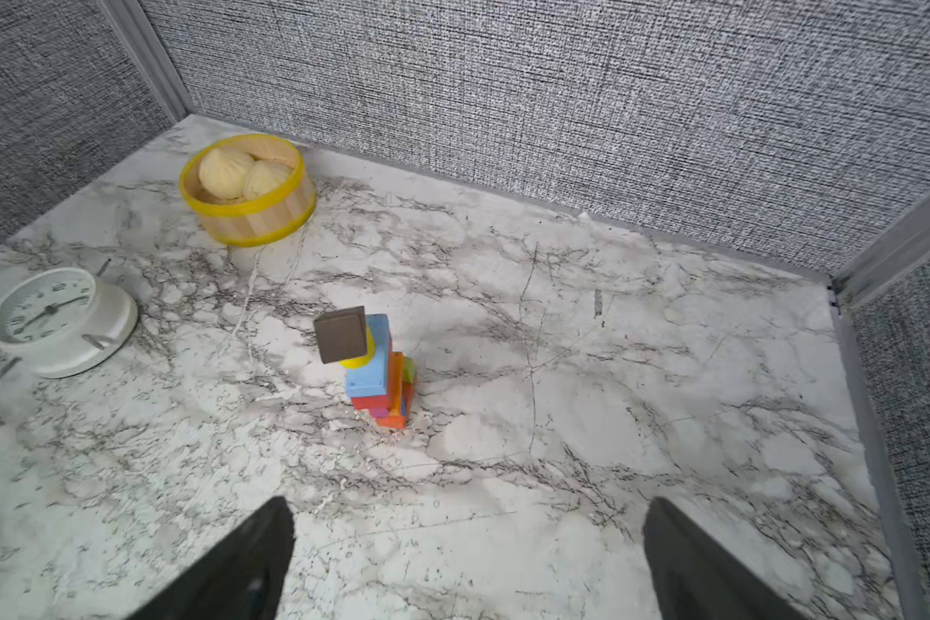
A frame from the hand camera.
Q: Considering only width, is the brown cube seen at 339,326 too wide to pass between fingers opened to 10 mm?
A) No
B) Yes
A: B
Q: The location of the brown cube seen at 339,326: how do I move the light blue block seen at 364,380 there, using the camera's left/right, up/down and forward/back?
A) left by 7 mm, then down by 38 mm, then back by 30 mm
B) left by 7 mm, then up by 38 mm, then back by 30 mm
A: B
